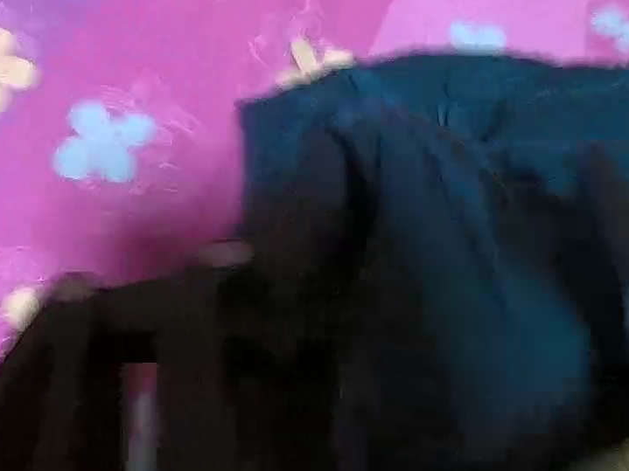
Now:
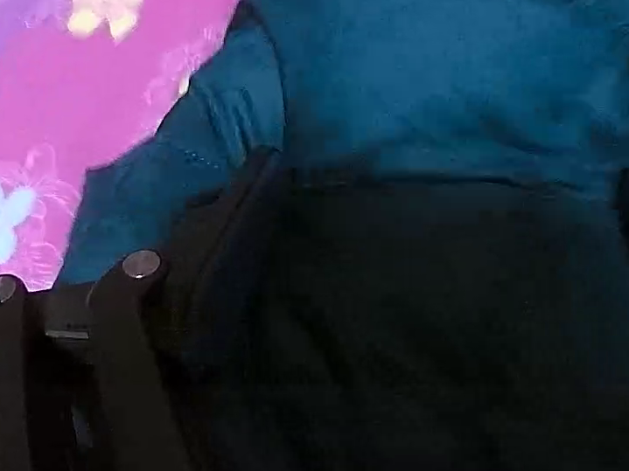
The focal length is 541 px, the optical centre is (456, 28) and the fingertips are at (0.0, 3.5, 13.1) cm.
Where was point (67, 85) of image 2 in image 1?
[169, 28]
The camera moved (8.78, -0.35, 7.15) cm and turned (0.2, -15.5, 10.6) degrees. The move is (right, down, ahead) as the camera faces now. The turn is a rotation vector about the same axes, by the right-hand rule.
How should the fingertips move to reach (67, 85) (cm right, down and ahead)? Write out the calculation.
In image 1: (169, 28)
Lens distortion: too large to triangulate
Estimated depth ≈ 16.8 cm
Right of the camera ≈ -15.0 cm
Down from the camera ≈ 2.2 cm
Offset = (right, down, depth) - fingertips = (-15.0, 2.2, 16.8) - (0.0, 3.5, 13.1) = (-15.0, -1.3, 3.7) cm
Between the fingers? no
